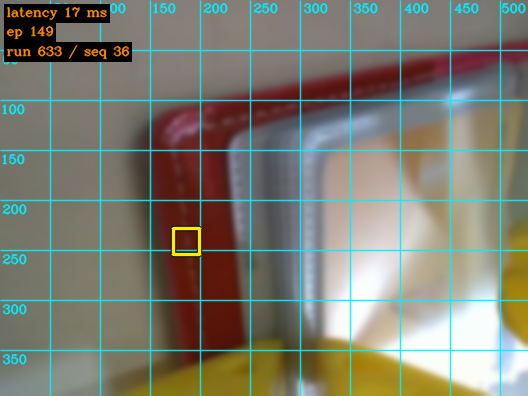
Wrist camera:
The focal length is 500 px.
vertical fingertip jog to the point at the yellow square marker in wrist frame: Up by 3 centimetres
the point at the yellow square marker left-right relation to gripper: Left
